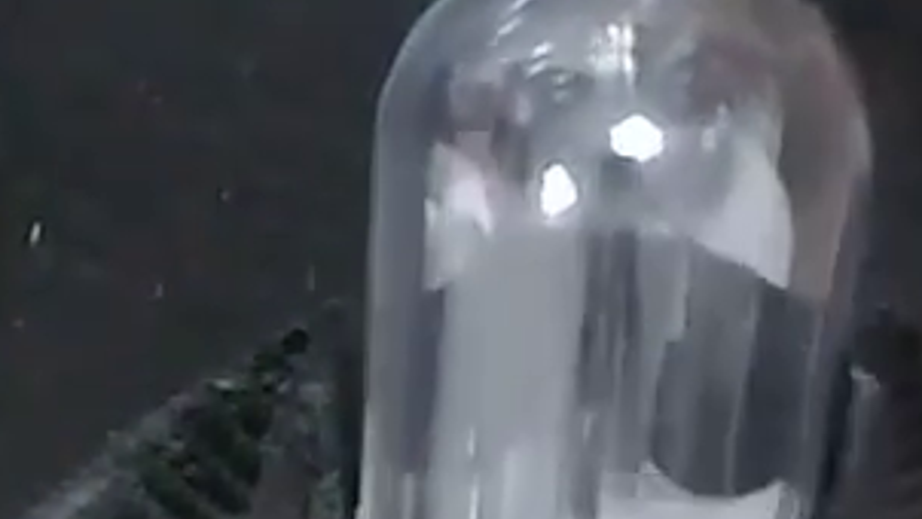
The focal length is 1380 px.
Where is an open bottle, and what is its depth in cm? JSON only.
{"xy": [609, 151], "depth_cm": 10.3}
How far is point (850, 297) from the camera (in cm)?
11.8
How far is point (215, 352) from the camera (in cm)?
15.2
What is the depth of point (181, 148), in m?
0.143
